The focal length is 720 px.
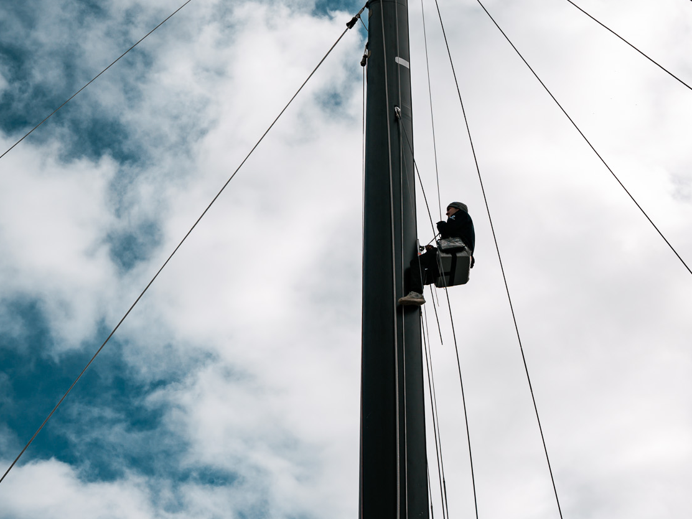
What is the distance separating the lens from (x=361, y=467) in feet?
13.8

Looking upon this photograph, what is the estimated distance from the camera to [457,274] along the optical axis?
17.2 ft

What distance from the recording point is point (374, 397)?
436cm

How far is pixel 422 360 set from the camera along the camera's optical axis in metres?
4.59

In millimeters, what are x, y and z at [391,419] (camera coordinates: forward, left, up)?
(4258, -265, -923)

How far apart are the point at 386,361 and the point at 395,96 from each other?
217cm

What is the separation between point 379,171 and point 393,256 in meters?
0.70

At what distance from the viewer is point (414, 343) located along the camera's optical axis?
15.0 feet

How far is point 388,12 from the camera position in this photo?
6.11 meters

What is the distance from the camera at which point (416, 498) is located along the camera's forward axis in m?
4.11

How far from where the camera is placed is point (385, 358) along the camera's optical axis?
4454 mm

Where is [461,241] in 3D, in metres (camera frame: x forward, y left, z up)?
(5.29, -0.86, 0.14)

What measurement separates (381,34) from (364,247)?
2084 millimetres

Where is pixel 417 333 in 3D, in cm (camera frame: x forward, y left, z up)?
(465, -46, -47)

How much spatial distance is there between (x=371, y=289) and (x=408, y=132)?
1408 mm

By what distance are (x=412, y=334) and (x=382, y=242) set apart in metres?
0.66

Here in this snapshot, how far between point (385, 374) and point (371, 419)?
0.90 ft

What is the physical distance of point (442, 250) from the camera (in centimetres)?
513
